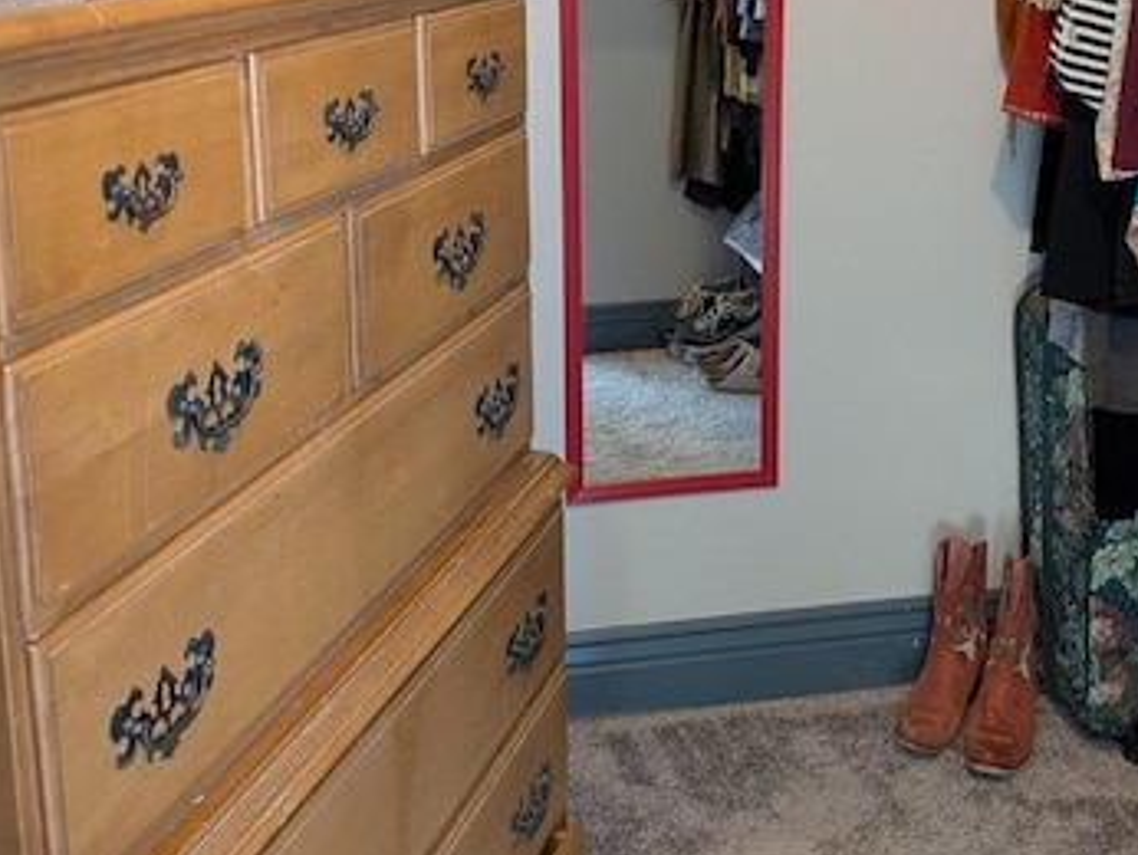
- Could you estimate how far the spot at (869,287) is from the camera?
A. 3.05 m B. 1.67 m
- A
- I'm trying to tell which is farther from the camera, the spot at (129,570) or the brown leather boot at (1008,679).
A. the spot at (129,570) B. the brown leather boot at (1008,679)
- B
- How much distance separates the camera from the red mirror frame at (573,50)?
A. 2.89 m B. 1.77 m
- A
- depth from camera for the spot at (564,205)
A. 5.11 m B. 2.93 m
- B
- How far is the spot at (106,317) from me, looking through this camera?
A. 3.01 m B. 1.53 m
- B
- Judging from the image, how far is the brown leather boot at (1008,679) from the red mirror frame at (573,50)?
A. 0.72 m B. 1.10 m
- B
